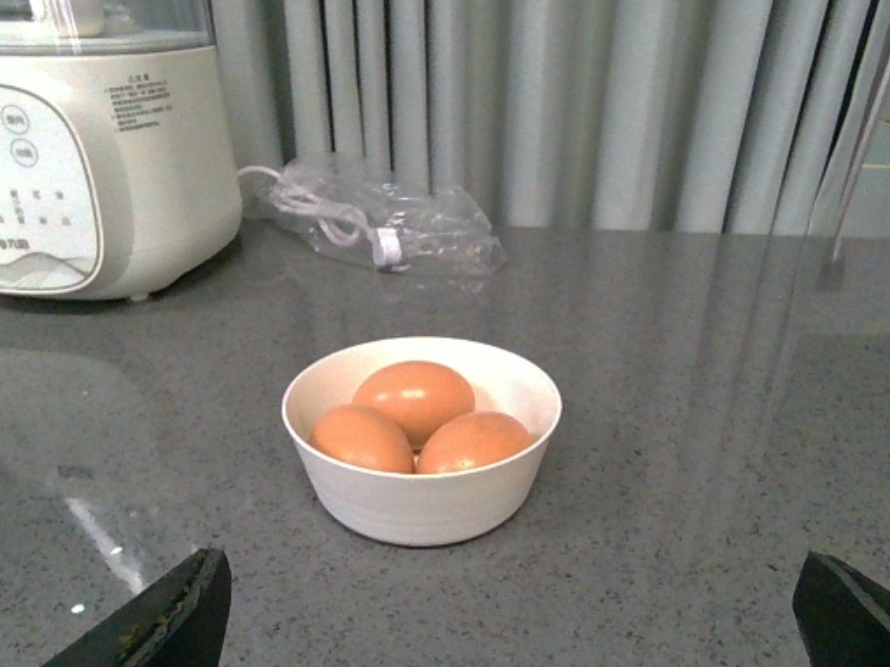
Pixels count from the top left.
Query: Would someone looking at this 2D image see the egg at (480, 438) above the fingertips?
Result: Yes.
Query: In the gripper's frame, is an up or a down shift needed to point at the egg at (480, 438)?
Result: It's down.
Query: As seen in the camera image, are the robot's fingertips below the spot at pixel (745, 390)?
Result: Yes.
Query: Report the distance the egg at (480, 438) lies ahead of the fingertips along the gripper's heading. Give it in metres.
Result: 0.162 m ahead.
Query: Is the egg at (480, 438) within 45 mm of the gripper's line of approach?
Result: no
